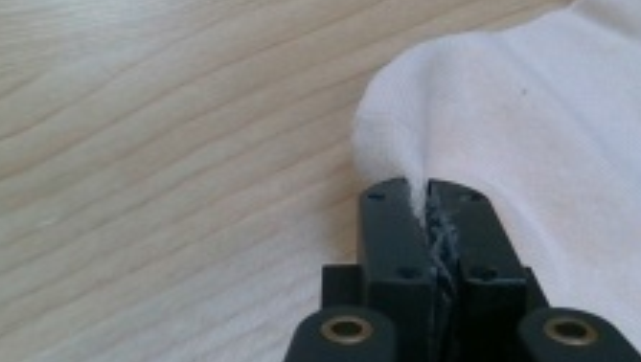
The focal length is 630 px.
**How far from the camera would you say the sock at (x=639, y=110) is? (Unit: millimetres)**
148 mm

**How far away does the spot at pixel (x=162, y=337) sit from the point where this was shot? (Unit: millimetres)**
108 mm

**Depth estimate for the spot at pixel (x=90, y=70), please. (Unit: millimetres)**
138 mm

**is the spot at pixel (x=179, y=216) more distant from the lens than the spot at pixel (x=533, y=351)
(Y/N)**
Y

